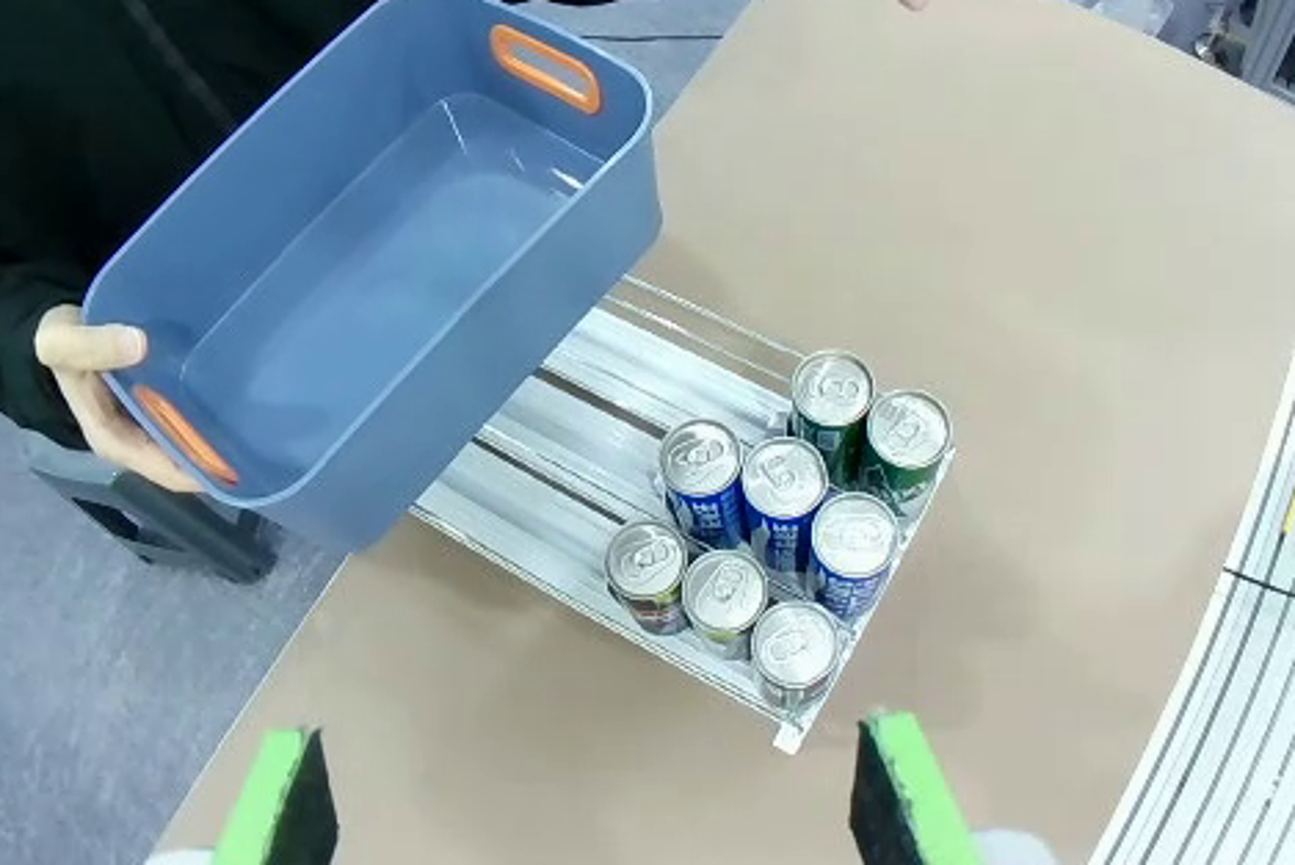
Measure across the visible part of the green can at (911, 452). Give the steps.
Real span ≈ 5.1 cm
Endpoints: (867, 430), (941, 467)
Span in the image = √((941 − 867)² + (467 − 430)²) = 83 px
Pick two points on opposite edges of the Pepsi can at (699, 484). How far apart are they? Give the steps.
Real span ≈ 4.3 cm
Endpoints: (667, 486), (739, 483)
Span in the image = √((739 − 667)² + (486 − 483)²) = 72 px
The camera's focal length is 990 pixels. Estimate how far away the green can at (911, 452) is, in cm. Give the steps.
Distance from the camera = focal length × real span / span in the image = 990 × 5.1 / 83 = 60.8 cm
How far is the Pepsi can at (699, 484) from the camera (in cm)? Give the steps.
Distance from the camera = focal length × real span / span in the image = 990 × 4.3 / 72 = 59.1 cm
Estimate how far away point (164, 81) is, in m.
0.589
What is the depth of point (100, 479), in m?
1.415
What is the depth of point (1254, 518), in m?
0.767
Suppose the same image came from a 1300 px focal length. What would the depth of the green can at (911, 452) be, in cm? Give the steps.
Distance from the camera = focal length × real span / span in the image = 1300 × 5.1 / 83 = 79.9 cm
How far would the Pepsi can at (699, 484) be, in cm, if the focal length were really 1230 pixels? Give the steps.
Distance from the camera = focal length × real span / span in the image = 1230 × 4.3 / 72 = 73.5 cm
